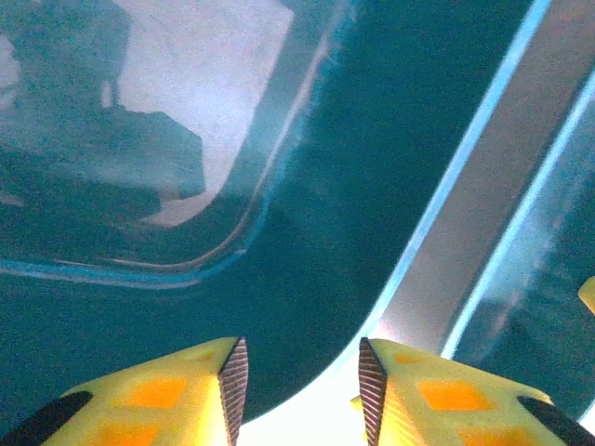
### Tell me how far into the scene pixel <166, 233> sits, measured from the camera. (in m)
0.133m

### Please tell me whether pixel <523, 271> or pixel <38, 421> is farther from the camera.
pixel <523, 271>

### Is pixel <102, 97> in front of pixel <264, 234>, as seen from the camera?
yes

### Compute the depth of pixel <389, 117> in camera coordinates. (in m)
0.121m

